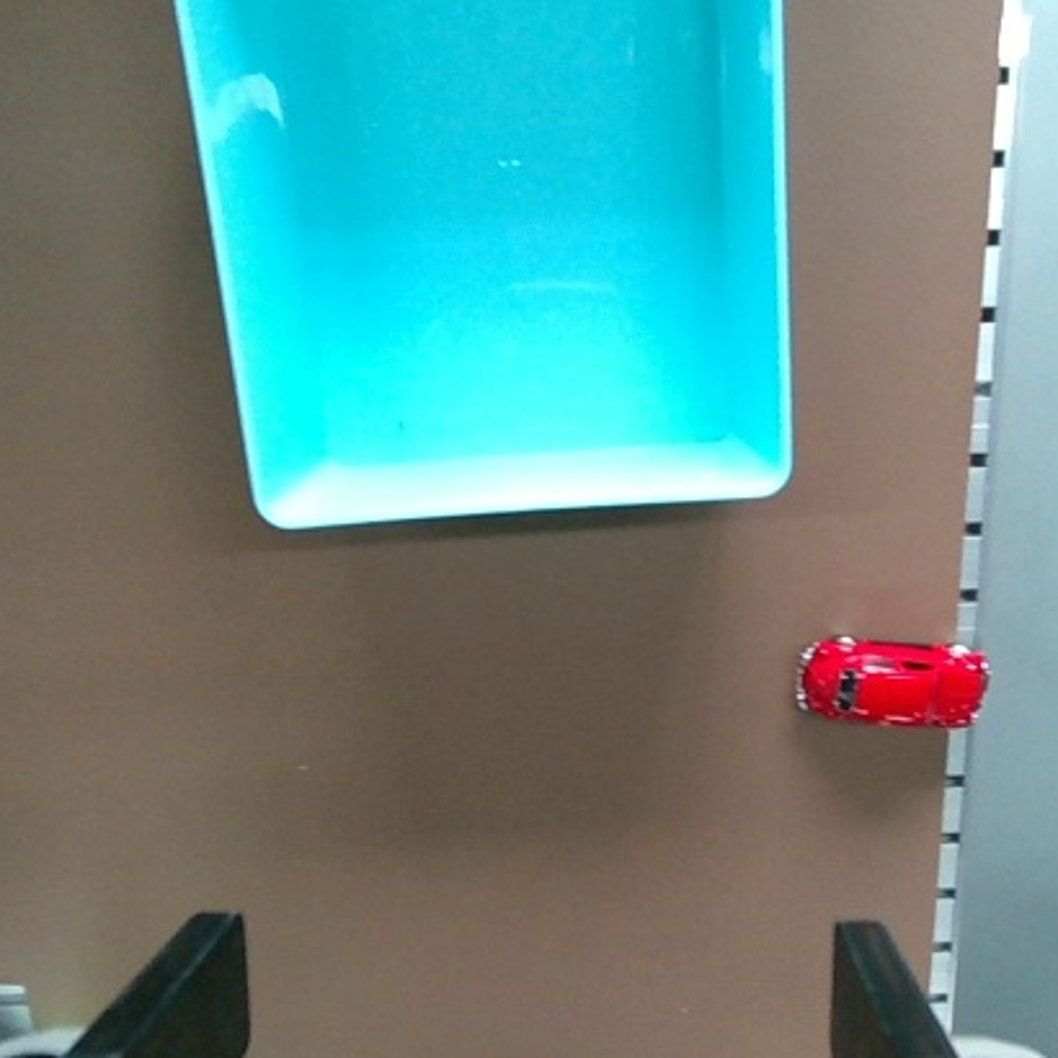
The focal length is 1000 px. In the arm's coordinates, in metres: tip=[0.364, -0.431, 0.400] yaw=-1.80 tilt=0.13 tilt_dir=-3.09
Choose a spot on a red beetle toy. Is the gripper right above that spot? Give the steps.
Red beetle toy: at (852, 679)
Going straight down, the gripper lands at: (561, 507)
Error right in the picture: about 0.161 m
Error up in the picture: about -0.097 m
Picture right, in the arm's axes = (cos(yaw), sin(yaw)) = (cos(-1.80), sin(-1.80)) = (-0.227, -0.974)
Picture up, in the arm's axes = (-sin(yaw), cos(yaw)) = (0.974, -0.227)
Move = error right * picture right + error up * picture up = 0.161 * (-0.227, -0.974) + (-0.097) * (0.974, -0.227) = (-0.131, -0.135) m
New position = tip + move = (0.364, -0.431) + (-0.131, -0.135) = (0.233, -0.566) m
Length of the move = sqrt((-0.131)^2 + (-0.135)^2) = 0.188 m
Lined up (within 0.02 m)? 0.188 >= 0.02, so no
